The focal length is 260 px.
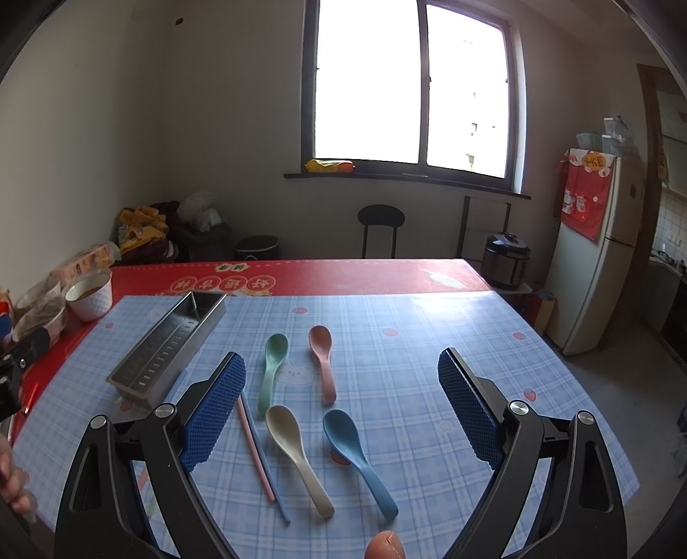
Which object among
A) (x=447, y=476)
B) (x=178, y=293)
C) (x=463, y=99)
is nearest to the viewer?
(x=447, y=476)

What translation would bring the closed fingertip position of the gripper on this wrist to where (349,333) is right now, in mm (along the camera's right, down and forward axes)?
(18, 47, 330)

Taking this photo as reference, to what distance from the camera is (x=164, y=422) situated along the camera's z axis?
6.0 centimetres

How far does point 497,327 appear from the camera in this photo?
1.520ft

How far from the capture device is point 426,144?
1361mm

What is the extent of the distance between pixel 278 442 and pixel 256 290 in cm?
39.8

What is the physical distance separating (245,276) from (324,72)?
128.7 cm

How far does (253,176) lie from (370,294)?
1048 millimetres

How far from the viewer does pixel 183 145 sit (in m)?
1.139

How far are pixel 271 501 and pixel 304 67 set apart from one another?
164.1cm

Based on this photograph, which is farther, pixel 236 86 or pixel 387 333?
pixel 236 86

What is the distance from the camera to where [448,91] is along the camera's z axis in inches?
47.56

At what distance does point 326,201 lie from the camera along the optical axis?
1.358 meters

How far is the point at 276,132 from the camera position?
1.184 m

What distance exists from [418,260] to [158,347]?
0.696 m

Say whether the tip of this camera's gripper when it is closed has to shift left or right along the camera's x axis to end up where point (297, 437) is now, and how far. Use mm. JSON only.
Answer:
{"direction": "left", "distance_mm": 47}

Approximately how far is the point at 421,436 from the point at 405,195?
131.5 centimetres

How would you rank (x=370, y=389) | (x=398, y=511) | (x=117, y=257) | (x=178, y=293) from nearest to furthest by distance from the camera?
(x=398, y=511)
(x=370, y=389)
(x=178, y=293)
(x=117, y=257)

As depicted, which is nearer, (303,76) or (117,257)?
(117,257)

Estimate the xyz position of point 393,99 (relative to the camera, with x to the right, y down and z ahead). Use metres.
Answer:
(0.317, -1.079, 1.239)

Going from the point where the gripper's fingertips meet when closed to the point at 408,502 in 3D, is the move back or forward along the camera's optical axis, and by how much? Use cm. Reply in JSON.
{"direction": "forward", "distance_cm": 6.8}

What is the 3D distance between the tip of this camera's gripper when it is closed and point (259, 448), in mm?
213

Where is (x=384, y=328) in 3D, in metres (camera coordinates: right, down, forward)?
(0.083, 0.076, 0.472)

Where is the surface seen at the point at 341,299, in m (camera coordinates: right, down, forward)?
(0.005, 0.029, 0.564)

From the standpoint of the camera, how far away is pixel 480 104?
1241mm

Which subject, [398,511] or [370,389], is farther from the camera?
[370,389]

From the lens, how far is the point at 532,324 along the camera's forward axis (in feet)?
4.805
